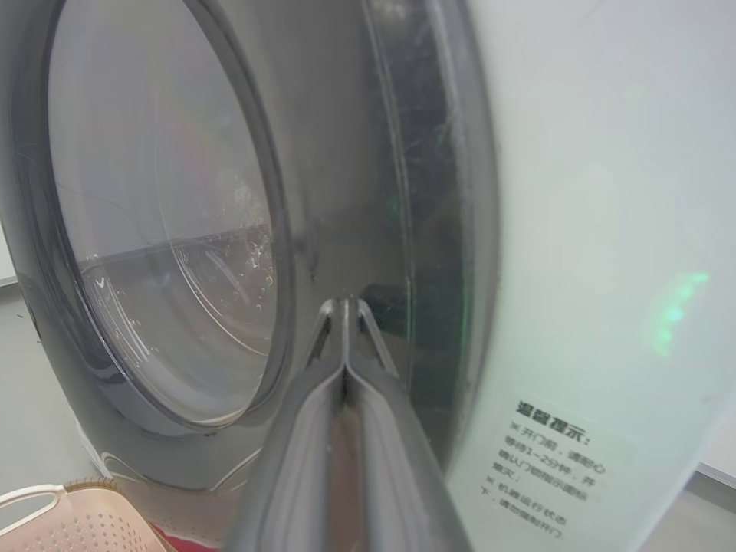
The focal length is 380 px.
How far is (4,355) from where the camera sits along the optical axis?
71.7 cm

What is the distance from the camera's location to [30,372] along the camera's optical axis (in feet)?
2.220

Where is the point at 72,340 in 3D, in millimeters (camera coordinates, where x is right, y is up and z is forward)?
(-261, -56, 301)

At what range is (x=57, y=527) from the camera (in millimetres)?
326

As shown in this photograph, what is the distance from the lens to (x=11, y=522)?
0.308 meters

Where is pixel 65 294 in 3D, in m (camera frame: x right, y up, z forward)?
(-0.266, -0.015, 0.302)

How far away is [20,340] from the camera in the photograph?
0.773m

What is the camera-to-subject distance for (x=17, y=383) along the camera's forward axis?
64.2 centimetres

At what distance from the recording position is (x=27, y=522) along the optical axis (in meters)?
0.304

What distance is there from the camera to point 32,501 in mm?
318
